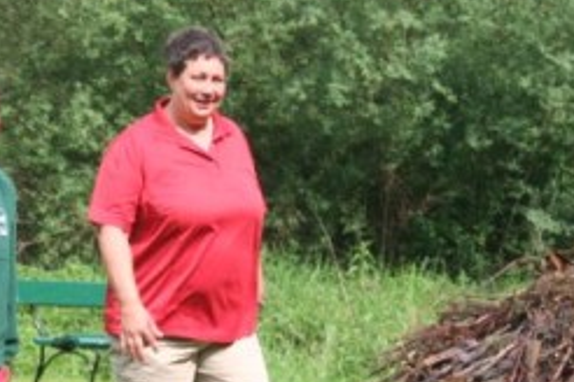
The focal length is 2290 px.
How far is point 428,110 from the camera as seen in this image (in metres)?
29.7

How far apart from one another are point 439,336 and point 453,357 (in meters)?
0.25

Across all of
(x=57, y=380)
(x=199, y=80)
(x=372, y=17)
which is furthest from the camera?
(x=372, y=17)

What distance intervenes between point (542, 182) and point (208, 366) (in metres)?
24.5

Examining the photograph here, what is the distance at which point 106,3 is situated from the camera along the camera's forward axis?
29284 mm

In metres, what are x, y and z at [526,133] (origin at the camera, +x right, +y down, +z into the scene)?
(3.22, -0.77, 30.95)

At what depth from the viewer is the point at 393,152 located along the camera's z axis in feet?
101

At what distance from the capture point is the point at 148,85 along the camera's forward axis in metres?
30.2

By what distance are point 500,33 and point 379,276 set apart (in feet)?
21.8

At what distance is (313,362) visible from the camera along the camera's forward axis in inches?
725

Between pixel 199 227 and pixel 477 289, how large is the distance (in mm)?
6589

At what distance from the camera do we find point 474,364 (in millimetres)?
12868

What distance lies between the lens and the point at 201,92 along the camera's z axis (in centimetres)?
793

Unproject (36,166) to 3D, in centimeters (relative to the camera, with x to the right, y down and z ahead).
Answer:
(-329, -32, 2998)

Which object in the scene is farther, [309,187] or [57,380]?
[309,187]

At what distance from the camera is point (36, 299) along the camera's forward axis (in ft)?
56.1

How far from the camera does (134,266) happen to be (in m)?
7.98

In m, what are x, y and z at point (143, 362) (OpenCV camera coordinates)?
(-0.50, 0.60, 7.94)

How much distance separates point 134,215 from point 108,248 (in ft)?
0.59

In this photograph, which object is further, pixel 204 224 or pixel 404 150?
pixel 404 150

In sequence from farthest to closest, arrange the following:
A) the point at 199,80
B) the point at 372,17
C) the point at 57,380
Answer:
the point at 372,17, the point at 57,380, the point at 199,80

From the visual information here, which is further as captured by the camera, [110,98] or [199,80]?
[110,98]

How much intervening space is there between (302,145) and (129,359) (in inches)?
903
